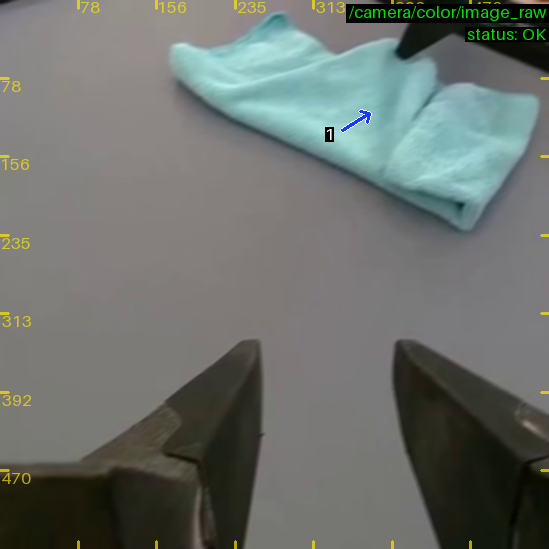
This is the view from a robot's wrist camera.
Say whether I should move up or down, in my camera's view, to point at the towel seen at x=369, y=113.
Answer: Up.
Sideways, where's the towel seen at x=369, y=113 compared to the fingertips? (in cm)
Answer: 6.1 cm right.
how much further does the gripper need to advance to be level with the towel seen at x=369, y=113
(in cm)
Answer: 33.3 cm.
